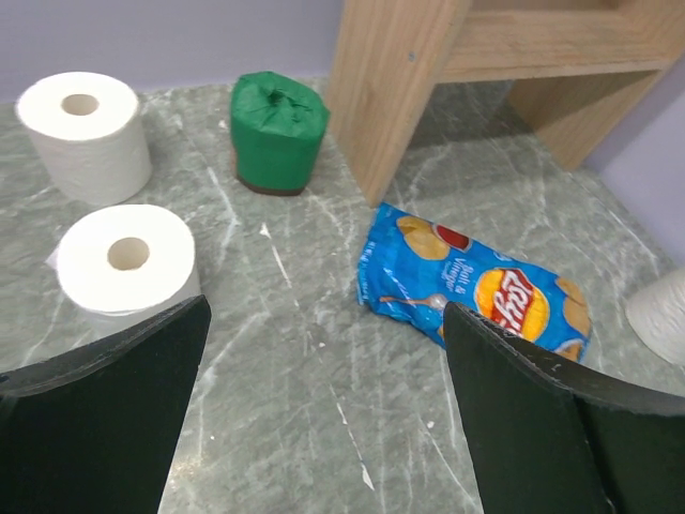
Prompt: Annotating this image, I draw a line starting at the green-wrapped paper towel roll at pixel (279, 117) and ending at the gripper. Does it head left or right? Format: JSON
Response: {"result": "right"}

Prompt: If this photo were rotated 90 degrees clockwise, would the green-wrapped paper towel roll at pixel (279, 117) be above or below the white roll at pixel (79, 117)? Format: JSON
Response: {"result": "below"}

